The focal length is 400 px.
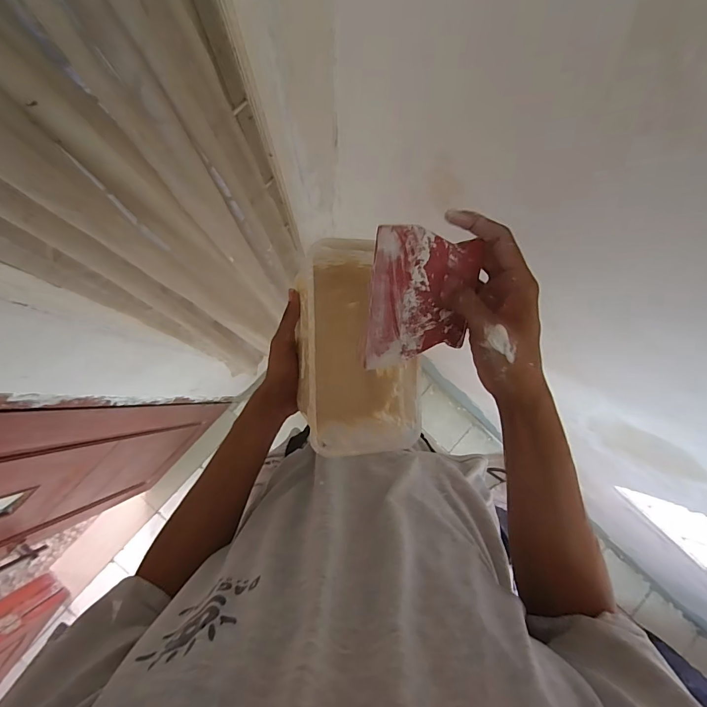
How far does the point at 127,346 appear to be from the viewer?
81.2 centimetres

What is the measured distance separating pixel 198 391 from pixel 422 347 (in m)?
1.224

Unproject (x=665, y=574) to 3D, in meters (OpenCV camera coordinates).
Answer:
(1.368, 0.968, 1.743)

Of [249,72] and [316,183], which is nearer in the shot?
[249,72]

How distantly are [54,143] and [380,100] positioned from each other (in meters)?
0.494

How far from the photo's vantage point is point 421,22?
51.3 centimetres

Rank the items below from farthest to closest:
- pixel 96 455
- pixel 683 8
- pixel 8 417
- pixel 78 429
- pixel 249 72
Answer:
pixel 96 455 → pixel 78 429 → pixel 8 417 → pixel 249 72 → pixel 683 8

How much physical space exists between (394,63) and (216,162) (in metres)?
0.311

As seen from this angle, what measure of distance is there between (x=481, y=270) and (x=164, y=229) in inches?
19.46

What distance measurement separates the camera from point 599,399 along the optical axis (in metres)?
0.966

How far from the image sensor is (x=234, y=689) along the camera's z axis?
0.630 feet

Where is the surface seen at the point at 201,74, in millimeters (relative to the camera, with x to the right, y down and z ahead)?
(-178, -327, 465)

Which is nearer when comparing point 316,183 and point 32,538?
point 316,183

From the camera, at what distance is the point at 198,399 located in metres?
1.441

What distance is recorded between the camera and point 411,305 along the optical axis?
0.343m

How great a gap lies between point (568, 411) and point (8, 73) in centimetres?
118.7

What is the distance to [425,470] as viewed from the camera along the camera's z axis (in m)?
0.467

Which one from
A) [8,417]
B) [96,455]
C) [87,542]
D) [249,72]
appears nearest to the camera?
[249,72]

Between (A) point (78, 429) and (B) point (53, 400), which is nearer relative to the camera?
(B) point (53, 400)

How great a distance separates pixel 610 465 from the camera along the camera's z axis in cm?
112.0

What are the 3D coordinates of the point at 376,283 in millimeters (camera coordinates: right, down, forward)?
(18, -56, 320)

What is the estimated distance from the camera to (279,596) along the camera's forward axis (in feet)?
0.838

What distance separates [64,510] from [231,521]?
113.4 centimetres
